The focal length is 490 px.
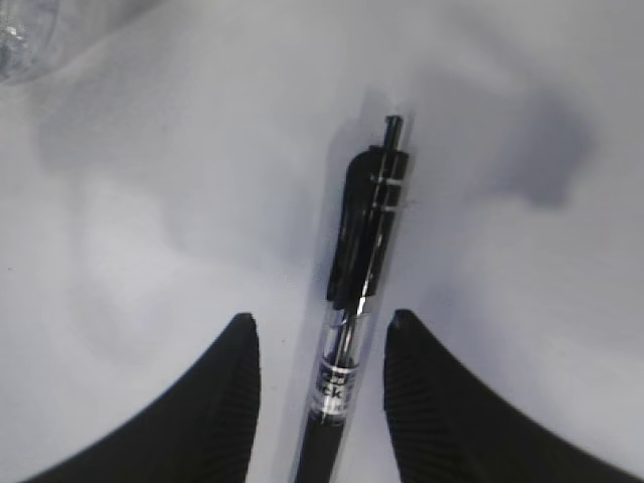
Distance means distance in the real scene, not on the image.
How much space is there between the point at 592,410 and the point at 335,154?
10.8 centimetres

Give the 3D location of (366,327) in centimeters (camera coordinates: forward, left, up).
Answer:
(15.2, -1.3, -3.3)

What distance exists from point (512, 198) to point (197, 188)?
0.303ft

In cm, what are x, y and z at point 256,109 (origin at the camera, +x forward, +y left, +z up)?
(14.3, 2.0, 3.3)

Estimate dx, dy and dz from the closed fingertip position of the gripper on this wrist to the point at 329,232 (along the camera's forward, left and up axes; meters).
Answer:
(0.027, -0.003, 0.022)

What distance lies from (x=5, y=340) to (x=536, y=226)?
6.96 inches

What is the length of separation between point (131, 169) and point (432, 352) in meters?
0.107

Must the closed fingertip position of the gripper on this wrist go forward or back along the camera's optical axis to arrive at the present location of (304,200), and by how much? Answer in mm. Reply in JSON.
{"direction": "forward", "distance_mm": 26}

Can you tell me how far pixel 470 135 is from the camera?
13.8cm

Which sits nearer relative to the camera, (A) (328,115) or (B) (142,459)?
(B) (142,459)

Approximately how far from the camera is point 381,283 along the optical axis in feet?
0.491

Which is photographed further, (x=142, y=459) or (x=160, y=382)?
(x=160, y=382)

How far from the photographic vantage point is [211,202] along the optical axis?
0.496 feet

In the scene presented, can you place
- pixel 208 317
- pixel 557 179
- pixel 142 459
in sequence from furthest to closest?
1. pixel 208 317
2. pixel 557 179
3. pixel 142 459

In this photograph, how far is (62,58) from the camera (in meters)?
0.147

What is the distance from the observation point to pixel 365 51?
136mm

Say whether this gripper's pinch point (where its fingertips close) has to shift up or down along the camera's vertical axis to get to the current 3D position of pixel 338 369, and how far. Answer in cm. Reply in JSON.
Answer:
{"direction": "down", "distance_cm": 1.8}

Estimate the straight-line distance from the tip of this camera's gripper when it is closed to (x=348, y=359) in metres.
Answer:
0.032

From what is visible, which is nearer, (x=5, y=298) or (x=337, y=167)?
(x=337, y=167)

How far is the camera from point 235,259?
0.154 metres

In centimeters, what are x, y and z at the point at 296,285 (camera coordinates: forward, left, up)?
(15.3, 0.9, -2.0)

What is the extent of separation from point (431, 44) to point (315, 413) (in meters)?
0.112

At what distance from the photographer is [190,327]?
0.528 feet

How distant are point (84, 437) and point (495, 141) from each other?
16.9 centimetres

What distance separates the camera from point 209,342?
16.1cm

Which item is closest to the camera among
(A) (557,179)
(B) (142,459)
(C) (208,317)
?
(B) (142,459)

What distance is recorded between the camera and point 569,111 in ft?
0.437
